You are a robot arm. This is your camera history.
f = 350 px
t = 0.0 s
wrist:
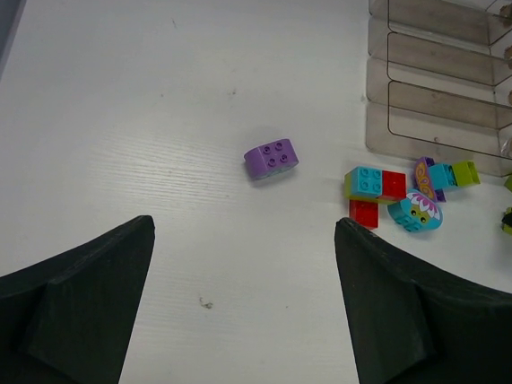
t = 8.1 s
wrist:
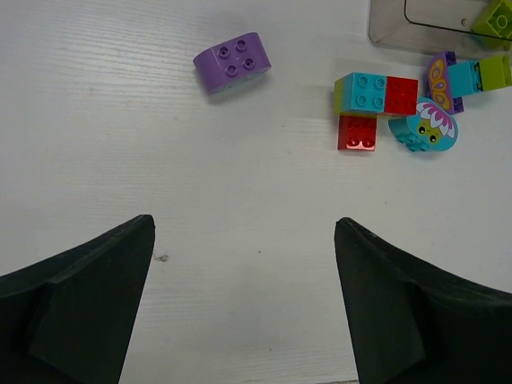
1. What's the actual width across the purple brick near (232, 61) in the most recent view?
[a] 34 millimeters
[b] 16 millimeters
[a]
